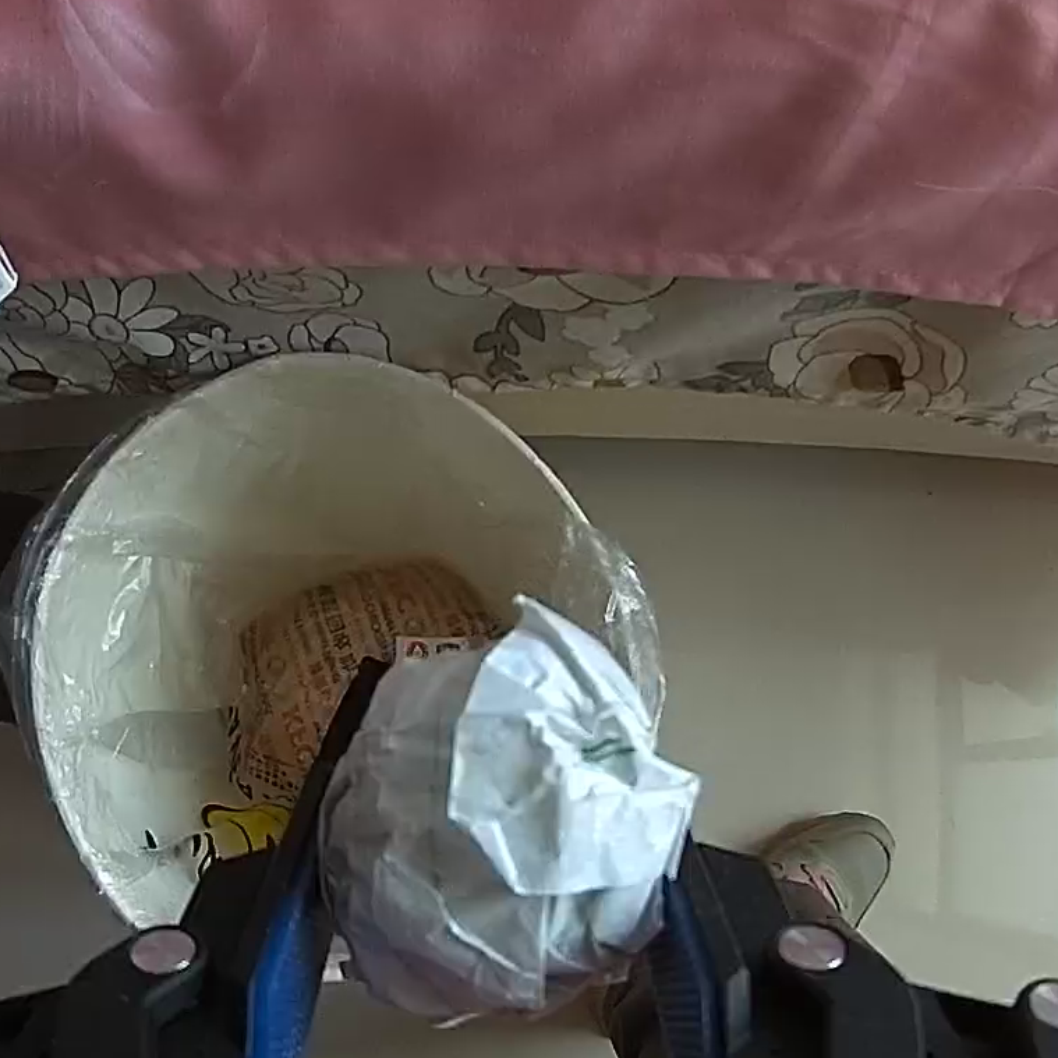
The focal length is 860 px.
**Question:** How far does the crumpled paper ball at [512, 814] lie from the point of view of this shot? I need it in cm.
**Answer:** About 8.3cm from the camera.

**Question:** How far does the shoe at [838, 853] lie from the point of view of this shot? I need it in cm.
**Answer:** About 53.5cm from the camera.

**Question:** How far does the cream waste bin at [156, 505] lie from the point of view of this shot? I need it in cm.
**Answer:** About 37.9cm from the camera.

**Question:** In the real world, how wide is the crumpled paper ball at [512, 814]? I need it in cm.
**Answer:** Somewhere near 3.9cm.

